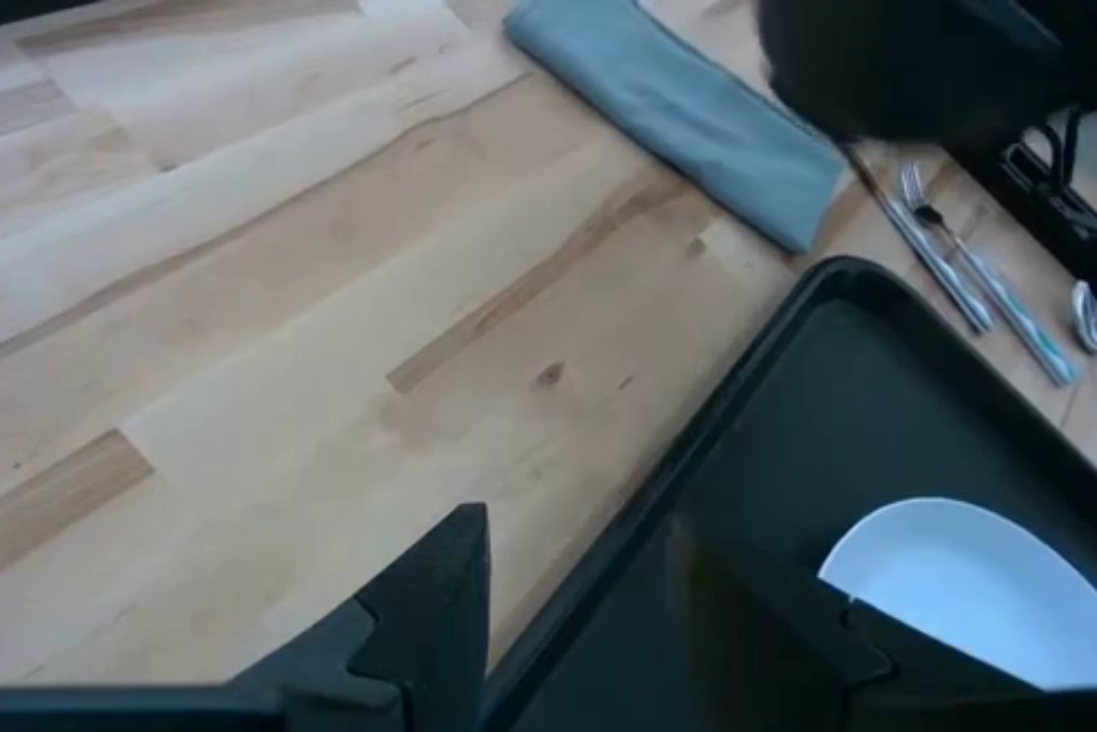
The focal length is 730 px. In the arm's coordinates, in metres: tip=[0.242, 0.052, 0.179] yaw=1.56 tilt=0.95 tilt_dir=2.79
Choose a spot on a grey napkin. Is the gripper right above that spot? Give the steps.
Grey napkin: at (683, 108)
Spot straight below the gripper: (328, 704)
Error right in the picture: about 0.183 m
Error up in the picture: about 0.378 m
Picture right, in the arm's axes = (cos(yaw), sin(yaw)) = (cos(1.56), sin(1.56)) = (0.011, 1.000)
Picture up, in the arm's axes = (-sin(yaw), cos(yaw)) = (-1.000, 0.011)
Move = error right * picture right + error up * picture up = 0.183 * (0.011, 1.000) + 0.378 * (-1.000, 0.011) = (-0.376, 0.187) m
Goal = tip + move = (0.242, 0.052) + (-0.376, 0.187) = (-0.134, 0.239) m
Distance to move = sqrt((-0.376)^2 + 0.187^2) = 0.420 m
Lined up (within 0.02 m)? 0.420 >= 0.02, so no
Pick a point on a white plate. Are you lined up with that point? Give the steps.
White plate: at (939, 560)
Spot straight below the gripper: (328, 704)
Error right in the picture: about 0.309 m
Error up in the picture: about 0.084 m
Picture right, in the arm's axes = (cos(yaw), sin(yaw)) = (cos(1.56), sin(1.56)) = (0.011, 1.000)
Picture up, in the arm's axes = (-sin(yaw), cos(yaw)) = (-1.000, 0.011)
Move = error right * picture right + error up * picture up = 0.309 * (0.011, 1.000) + 0.084 * (-1.000, 0.011) = (-0.081, 0.310) m
Goal = tip + move = (0.242, 0.052) + (-0.081, 0.310) = (0.161, 0.362) m
Distance to move = sqrt((-0.081)^2 + 0.310^2) = 0.320 m
Lined up (within 0.02 m)? 0.320 >= 0.02, so no
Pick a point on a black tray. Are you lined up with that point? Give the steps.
Black tray: at (858, 417)
Spot straight below the gripper: (328, 704)
Error right in the picture: about 0.284 m
Error up in the picture: about 0.170 m
Picture right, in the arm's axes = (cos(yaw), sin(yaw)) = (cos(1.56), sin(1.56)) = (0.011, 1.000)
Picture up, in the arm's axes = (-sin(yaw), cos(yaw)) = (-1.000, 0.011)
Move = error right * picture right + error up * picture up = 0.284 * (0.011, 1.000) + 0.170 * (-1.000, 0.011) = (-0.167, 0.286) m
Goal = tip + move = (0.242, 0.052) + (-0.167, 0.286) = (0.075, 0.338) m
Distance to move = sqrt((-0.167)^2 + 0.286^2) = 0.331 m
Lined up (within 0.02 m)? 0.331 >= 0.02, so no
